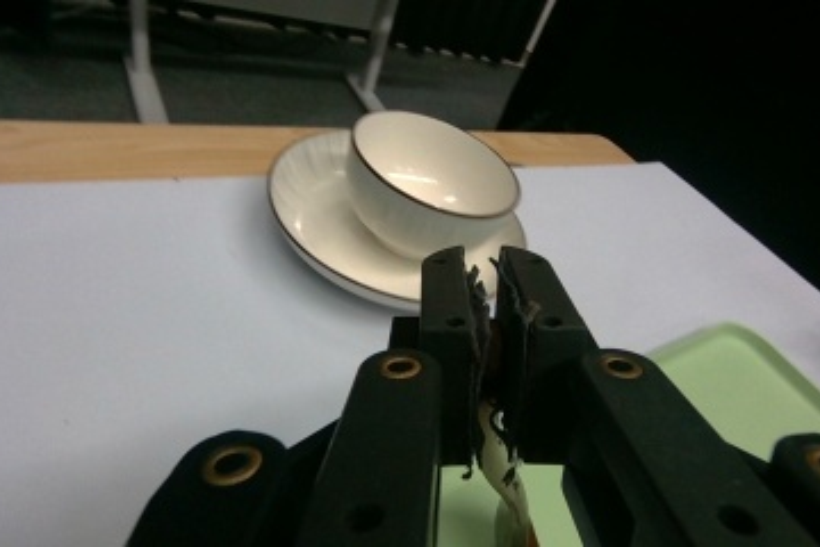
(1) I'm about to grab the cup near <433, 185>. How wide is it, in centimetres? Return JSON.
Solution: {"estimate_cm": 11.2}
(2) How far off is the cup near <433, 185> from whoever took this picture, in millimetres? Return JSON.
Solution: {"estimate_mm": 365}
